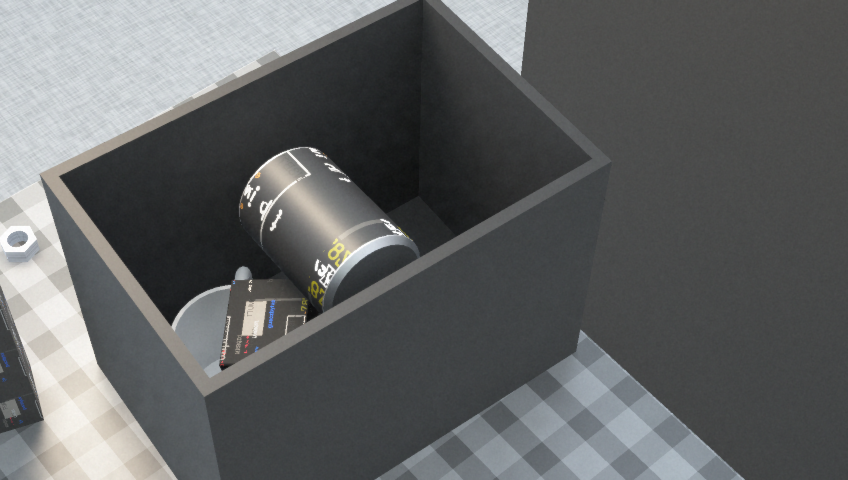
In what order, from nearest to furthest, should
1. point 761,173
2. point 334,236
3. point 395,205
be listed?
point 334,236, point 395,205, point 761,173

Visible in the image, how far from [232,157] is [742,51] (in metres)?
0.542

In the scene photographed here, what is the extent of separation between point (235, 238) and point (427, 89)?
0.180m

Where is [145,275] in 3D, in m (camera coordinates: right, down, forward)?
(-0.198, 0.025, 1.002)

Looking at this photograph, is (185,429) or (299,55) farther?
(299,55)

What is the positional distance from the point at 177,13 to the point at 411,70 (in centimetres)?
129.8

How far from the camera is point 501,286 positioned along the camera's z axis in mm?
918

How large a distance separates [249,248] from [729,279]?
0.631 metres

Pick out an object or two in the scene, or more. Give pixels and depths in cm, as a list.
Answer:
- nut (16, 237): 111.9 cm

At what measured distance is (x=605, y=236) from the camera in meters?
1.647

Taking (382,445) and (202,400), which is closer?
(202,400)

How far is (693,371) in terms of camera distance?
1.649 m

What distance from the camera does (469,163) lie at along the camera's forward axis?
104.8 centimetres

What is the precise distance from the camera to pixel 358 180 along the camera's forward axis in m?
1.087

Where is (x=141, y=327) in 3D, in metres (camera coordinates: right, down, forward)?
(-0.169, 0.052, 0.840)

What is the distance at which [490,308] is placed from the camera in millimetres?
930

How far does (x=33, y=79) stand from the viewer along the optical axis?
215.6 cm

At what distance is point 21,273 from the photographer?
1.105 meters
